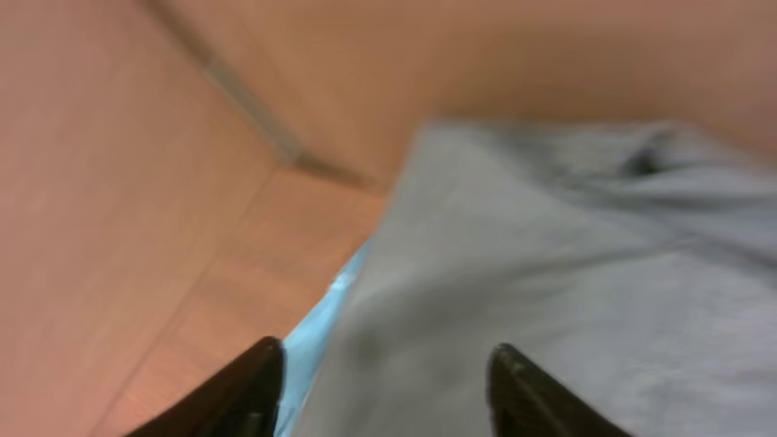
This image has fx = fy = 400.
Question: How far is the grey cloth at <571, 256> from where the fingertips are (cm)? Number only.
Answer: 12.2

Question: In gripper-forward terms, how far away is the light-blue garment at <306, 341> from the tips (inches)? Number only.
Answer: 4.3

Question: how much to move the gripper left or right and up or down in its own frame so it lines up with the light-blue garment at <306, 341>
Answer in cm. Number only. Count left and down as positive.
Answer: [5.0, 9.9]

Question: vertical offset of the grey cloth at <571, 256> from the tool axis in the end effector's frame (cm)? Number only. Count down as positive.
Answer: 2.3

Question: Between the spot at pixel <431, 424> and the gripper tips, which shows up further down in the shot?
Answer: the spot at pixel <431, 424>

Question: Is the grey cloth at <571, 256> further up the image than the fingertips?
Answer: yes

